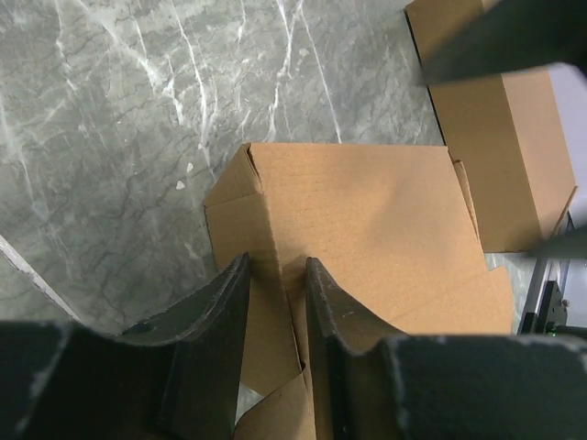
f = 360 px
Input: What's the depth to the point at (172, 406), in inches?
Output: Roughly 2.4in.
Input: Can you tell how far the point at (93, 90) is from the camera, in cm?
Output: I'd estimate 15.1cm.
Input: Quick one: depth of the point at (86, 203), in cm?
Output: I'd say 14.5cm.
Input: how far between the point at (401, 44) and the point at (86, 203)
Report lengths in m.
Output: Close to 0.300m.
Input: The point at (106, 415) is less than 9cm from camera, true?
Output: yes
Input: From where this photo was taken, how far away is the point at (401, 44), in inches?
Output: Depth: 12.8in.
